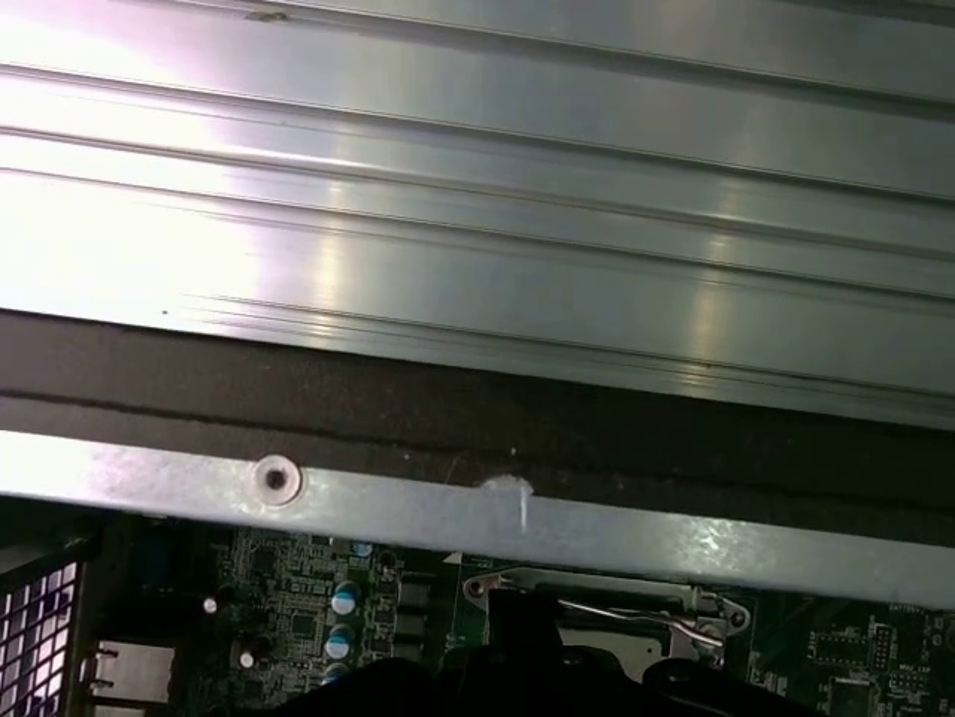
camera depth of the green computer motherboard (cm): 20
